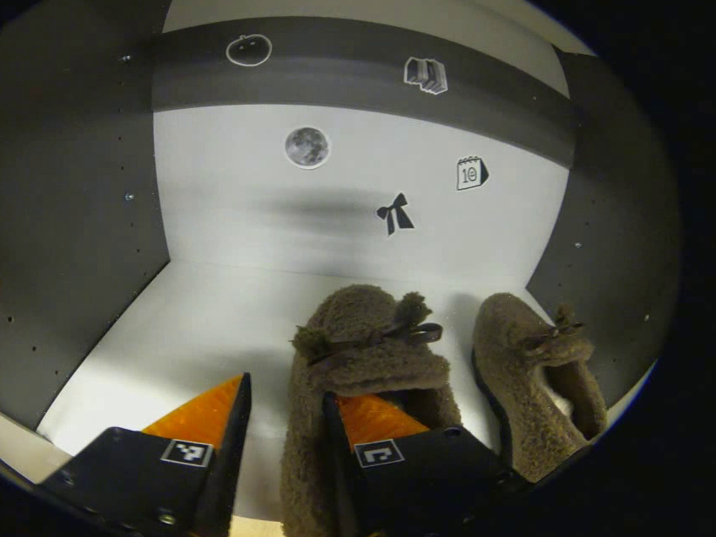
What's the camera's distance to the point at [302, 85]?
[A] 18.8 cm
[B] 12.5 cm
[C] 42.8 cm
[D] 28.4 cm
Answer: [A]
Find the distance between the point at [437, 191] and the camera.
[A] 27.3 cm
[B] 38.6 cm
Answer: [A]
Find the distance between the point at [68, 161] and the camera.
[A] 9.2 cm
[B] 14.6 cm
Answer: [A]
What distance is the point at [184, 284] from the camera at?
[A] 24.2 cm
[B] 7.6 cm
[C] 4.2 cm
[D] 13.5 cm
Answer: [A]
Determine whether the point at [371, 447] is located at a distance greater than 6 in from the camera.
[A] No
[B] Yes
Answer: [A]
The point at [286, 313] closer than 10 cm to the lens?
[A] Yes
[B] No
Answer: [B]
